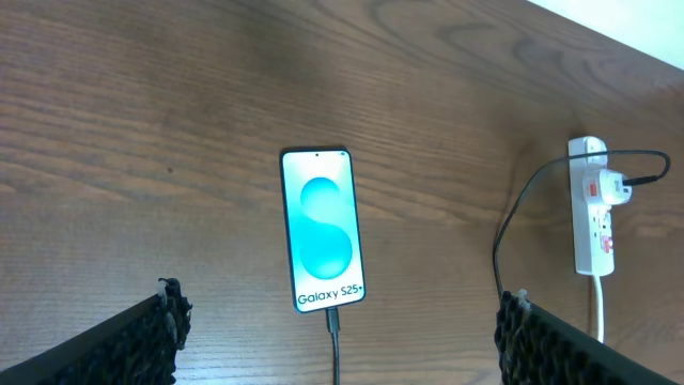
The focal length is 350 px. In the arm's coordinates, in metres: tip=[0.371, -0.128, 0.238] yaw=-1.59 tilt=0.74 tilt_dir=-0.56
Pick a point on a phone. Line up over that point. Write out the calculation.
Phone: at (316, 175)
Spot straight below the gripper: (227, 267)
Error right in the picture ≈ 0.078 m
Error up in the picture ≈ 0.090 m
Picture right, in the arm's axes = (cos(yaw), sin(yaw)) = (cos(-1.59), sin(-1.59)) = (-0.019, -1.000)
Picture up, in the arm's axes = (-sin(yaw), cos(yaw)) = (1.000, -0.019)
Move = error right · picture right + error up · picture up = 0.078 · (-0.019, -1.000) + 0.090 · (1.000, -0.019) = (0.089, -0.080) m
New position = tip + move = (0.371, -0.128) + (0.089, -0.080) = (0.460, -0.208) m
Distance to move = √(0.089² + (-0.080)²) = 0.120 m
Lined up already (within 0.02 m)? 0.120 ≥ 0.02, so no
